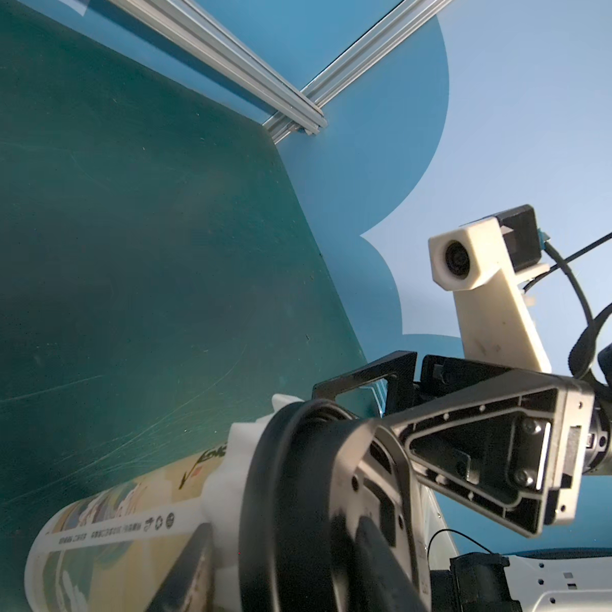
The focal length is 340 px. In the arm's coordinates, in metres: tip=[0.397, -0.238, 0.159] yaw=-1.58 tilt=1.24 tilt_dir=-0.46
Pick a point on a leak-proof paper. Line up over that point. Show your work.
Leak-proof paper: at (239, 440)
Where the gripper would land: (285, 516)
Error right in the image ~ -0.009 m
Error up in the image ~ 0.019 m
Image right, in the arm's axes = (cos(yaw), sin(yaw)) = (cos(-1.58), sin(-1.58)) = (-0.009, -1.000)
Image up, in the arm's axes = (-sin(yaw), cos(yaw)) = (1.000, -0.009)
Move = error right * image right + error up * image up = -0.009 * (-0.009, -1.000) + 0.019 * (1.000, -0.009) = (0.019, 0.009) m
Target = tip + move = (0.397, -0.238) + (0.019, 0.009) = (0.416, -0.229) m
Distance to move = sqrt(0.019**2 + 0.009**2) = 0.021 m
Lined up before moving (within 0.02 m)? 0.021 >= 0.02, so no
